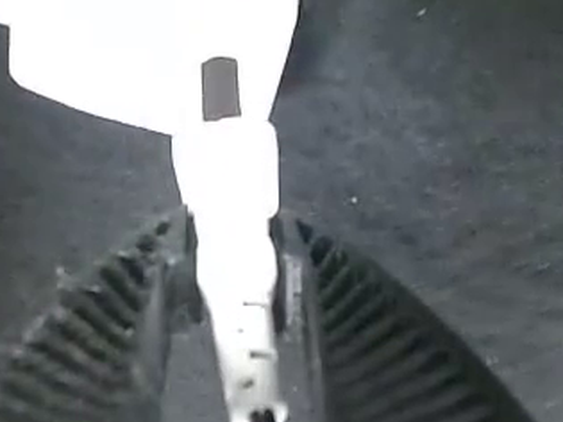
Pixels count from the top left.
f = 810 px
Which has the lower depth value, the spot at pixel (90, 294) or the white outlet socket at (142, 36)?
spot at pixel (90, 294)
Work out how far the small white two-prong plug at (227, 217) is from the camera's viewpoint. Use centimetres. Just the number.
12.6
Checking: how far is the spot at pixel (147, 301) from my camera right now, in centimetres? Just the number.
11.1
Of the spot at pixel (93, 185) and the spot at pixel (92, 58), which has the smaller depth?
spot at pixel (92, 58)
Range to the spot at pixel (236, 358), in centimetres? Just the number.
12.8
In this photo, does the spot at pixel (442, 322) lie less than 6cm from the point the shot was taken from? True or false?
false
